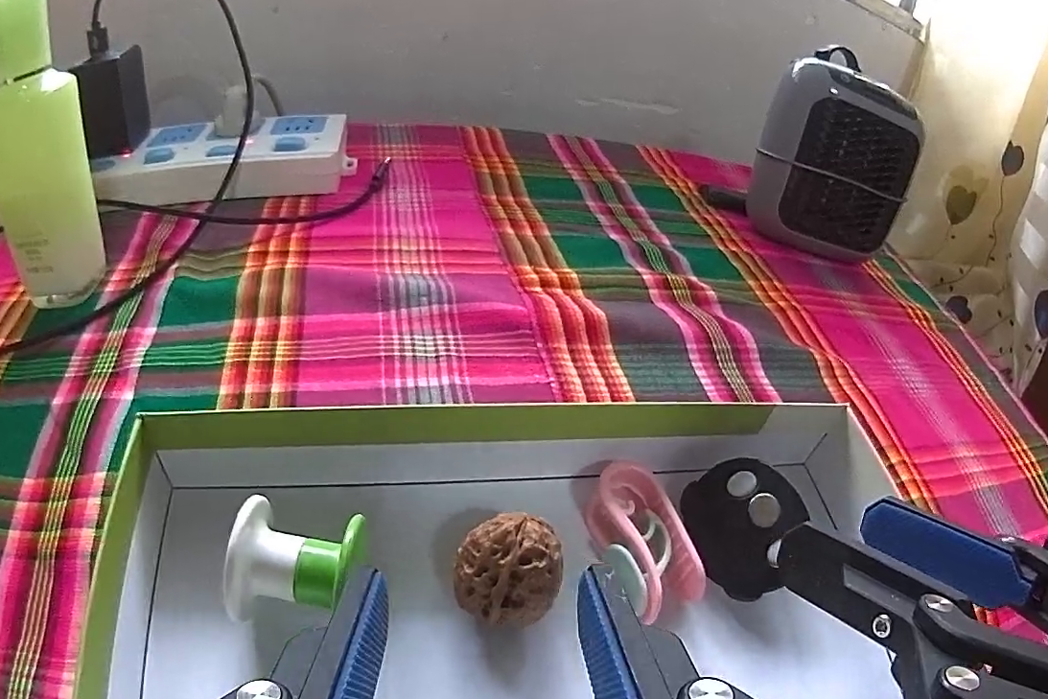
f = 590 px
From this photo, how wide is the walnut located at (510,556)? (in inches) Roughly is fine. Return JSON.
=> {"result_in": 1}
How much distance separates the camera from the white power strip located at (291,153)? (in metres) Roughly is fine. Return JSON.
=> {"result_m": 0.30}
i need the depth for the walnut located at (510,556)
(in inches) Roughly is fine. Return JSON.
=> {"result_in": 6}
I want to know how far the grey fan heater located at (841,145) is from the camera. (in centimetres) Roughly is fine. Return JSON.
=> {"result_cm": 29}
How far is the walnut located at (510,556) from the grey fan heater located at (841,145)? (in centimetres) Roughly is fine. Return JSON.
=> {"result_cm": 34}
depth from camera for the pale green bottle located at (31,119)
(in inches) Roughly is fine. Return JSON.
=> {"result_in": 7}
